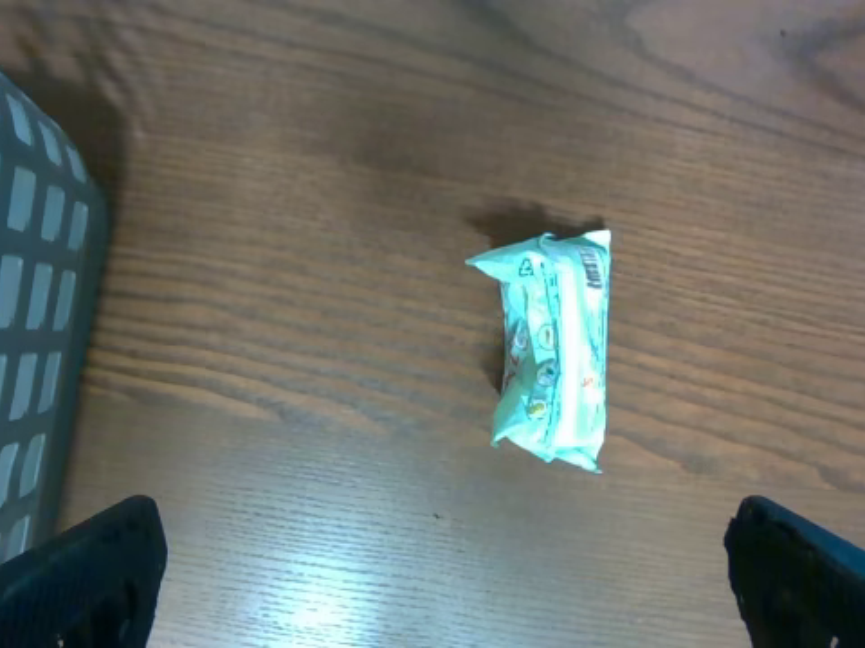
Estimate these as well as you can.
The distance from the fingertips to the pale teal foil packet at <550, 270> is 20.5 centimeters.
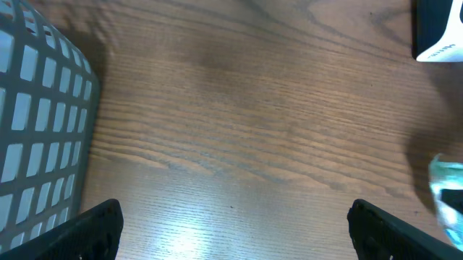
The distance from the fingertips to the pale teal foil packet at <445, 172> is 32.8 centimeters.
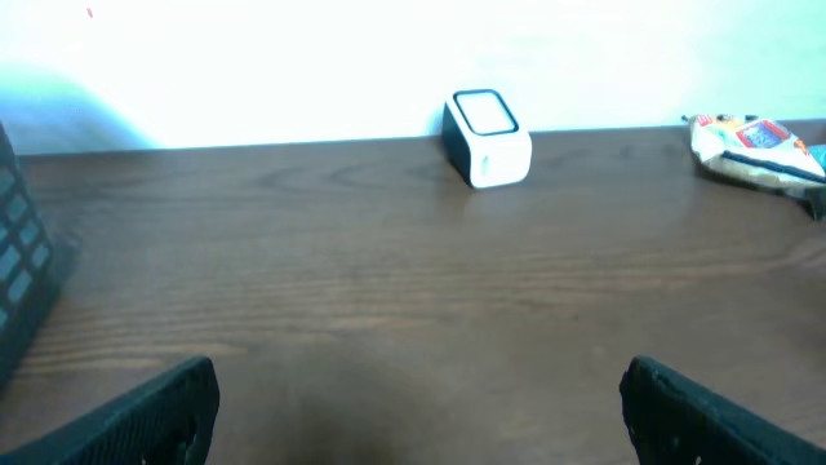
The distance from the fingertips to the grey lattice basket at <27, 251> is 37.1 centimeters.
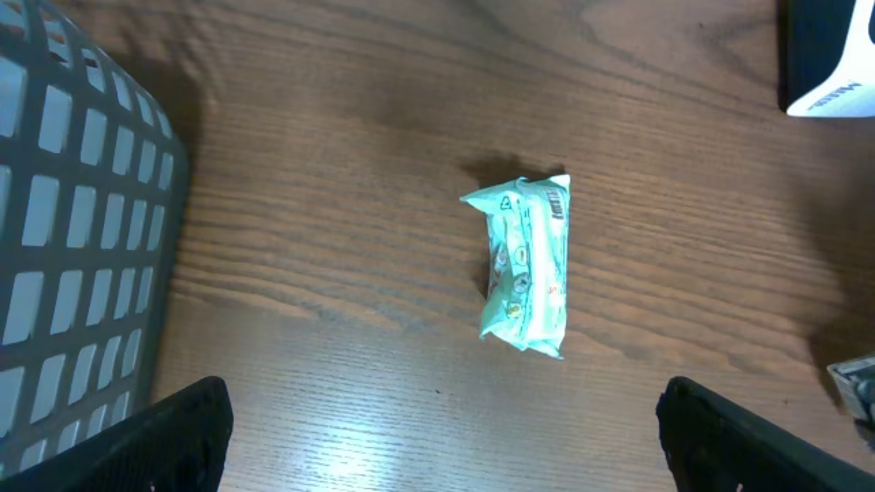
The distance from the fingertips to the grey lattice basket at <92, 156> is 18.9 centimeters.
